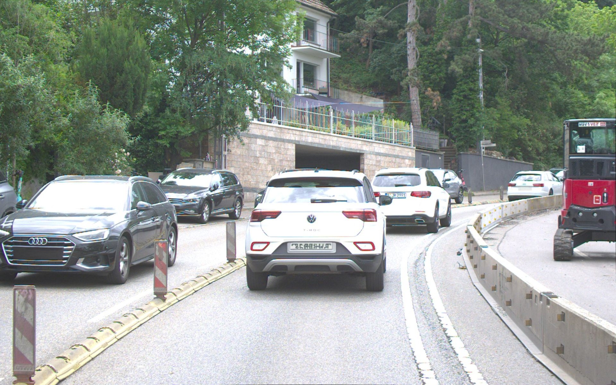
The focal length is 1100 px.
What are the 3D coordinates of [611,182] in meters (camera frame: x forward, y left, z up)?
(18.93, -5.27, 0.11)

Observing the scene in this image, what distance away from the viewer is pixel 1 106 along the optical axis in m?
23.1

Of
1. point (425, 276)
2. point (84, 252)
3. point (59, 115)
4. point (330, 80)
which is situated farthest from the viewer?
point (330, 80)

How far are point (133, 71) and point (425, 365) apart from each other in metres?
24.3

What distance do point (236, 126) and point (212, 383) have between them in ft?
107

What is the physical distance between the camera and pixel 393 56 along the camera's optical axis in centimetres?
7280

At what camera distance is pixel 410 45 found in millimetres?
72144

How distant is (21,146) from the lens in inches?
976

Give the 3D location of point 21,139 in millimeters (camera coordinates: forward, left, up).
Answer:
(24610, 6363, 1090)

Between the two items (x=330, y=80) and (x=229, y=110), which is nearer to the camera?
(x=229, y=110)

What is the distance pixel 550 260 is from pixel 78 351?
40.7 feet

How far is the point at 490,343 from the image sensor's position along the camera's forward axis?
10.2 metres

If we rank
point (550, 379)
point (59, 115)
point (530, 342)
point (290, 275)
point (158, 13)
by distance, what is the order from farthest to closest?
point (158, 13), point (59, 115), point (290, 275), point (530, 342), point (550, 379)

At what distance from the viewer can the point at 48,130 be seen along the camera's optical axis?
28967 millimetres

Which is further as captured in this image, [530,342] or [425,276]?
[425,276]

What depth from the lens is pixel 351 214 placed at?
13182 mm

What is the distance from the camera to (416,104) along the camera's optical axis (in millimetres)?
68581

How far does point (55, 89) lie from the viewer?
983 inches

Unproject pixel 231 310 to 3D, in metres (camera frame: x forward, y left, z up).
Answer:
(12.45, 0.85, -1.37)

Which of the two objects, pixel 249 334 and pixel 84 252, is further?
pixel 84 252

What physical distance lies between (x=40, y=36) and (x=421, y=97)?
3744cm

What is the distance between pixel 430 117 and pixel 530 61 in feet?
29.1

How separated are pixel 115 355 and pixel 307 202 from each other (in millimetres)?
4627
